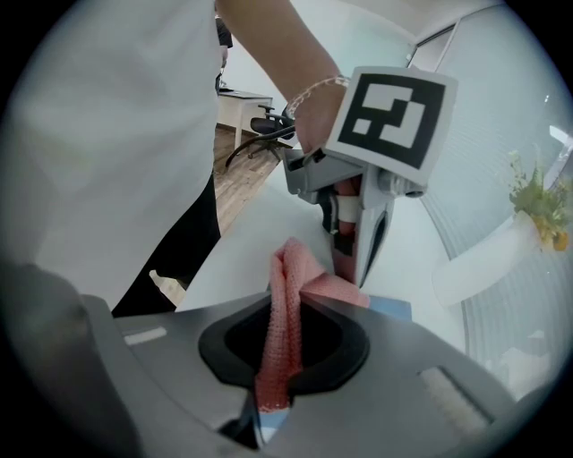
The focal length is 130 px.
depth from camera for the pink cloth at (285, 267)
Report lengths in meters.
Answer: 0.103
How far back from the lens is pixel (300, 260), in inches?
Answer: 4.2
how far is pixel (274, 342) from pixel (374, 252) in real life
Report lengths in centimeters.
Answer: 12.7
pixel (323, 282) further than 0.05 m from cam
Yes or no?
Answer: yes
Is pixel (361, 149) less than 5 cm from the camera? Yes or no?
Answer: no
